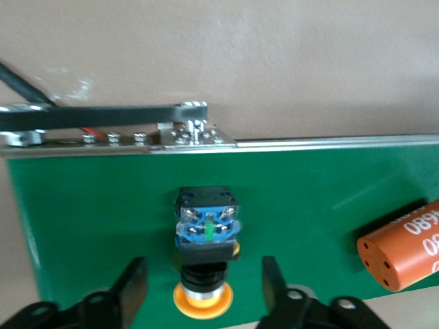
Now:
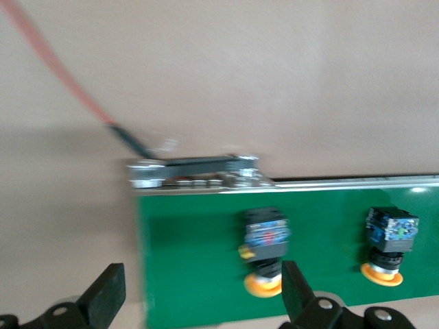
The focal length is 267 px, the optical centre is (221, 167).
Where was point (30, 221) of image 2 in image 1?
out of view
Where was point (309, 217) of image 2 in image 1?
[284, 190]
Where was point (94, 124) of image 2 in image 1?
out of view
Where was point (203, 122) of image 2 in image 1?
[131, 55]
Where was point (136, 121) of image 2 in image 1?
[23, 50]
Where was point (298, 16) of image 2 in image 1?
out of view
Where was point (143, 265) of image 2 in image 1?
[31, 269]
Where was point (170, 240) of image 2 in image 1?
[70, 230]
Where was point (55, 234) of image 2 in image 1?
out of view
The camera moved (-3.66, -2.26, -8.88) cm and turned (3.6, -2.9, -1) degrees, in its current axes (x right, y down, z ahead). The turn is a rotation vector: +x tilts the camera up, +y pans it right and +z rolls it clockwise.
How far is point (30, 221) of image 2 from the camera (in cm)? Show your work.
In image 1: out of view, so can't triangulate
Depth by eye ≈ 29.0 cm
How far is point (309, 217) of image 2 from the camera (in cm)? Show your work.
In image 1: (284, 190)
Lens distortion: small
Corrected for the turn = (284, 190) rotated by (-3.6, 2.9, 1) degrees = (298, 209)
Shift in x = 298 − 309 = -11 px
Pixels from centre = 298 − 221 = 77 px
Depth = (focal length × move right − pixels from centre × move ahead) / shift = (267 × (-3.66) − 77 × (-8.88)) / (-11) = (-977.22 − (-683.76)) / (-11) = -293.46 / (-11) = 26.7 cm
